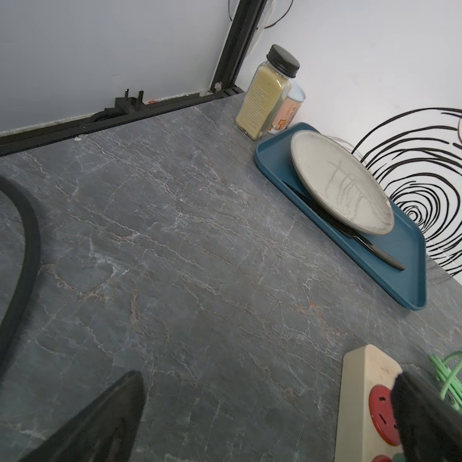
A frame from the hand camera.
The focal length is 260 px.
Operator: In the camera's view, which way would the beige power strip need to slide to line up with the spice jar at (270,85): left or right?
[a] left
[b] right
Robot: a
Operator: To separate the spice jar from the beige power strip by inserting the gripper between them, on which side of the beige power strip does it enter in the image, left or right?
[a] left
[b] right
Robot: a
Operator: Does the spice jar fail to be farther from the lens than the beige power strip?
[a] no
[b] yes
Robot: a
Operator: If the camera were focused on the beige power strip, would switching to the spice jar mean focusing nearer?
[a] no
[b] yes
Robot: a
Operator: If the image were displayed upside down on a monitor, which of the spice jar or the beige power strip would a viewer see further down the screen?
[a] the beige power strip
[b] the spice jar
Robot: b
